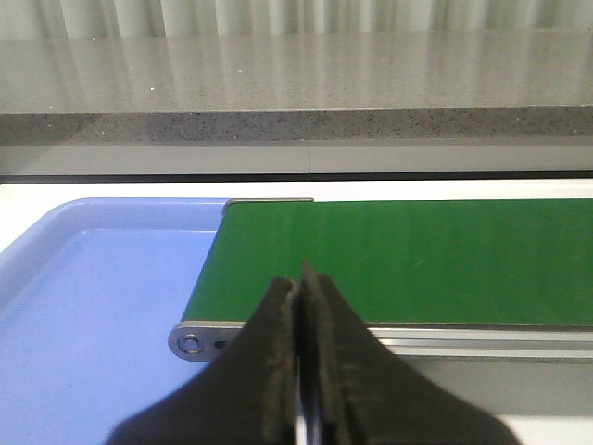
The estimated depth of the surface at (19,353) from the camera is 340 mm.
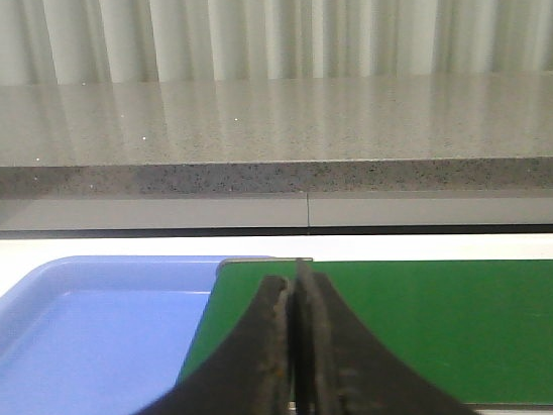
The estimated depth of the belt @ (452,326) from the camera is 317 mm.
